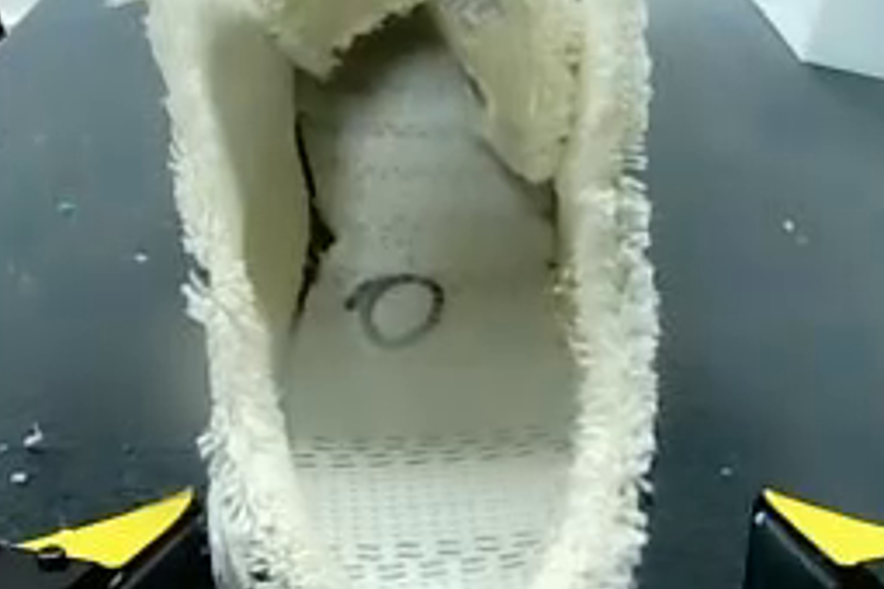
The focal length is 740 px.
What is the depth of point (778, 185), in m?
0.252
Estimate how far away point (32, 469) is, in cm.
13.2
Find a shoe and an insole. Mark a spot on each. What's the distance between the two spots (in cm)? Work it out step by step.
Shoe: pixel (400, 53), depth ≈ 16.6 cm
Insole: pixel (431, 368), depth ≈ 15.8 cm
Offset across the image ≈ 7.2 cm
Depth offset = 16.6 − 15.8 = 0.8 cm
Total distance = √(offset across the image² + depth offset²) = √(7.2² + 0.8²) = 7.2 cm
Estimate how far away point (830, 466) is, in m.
0.163
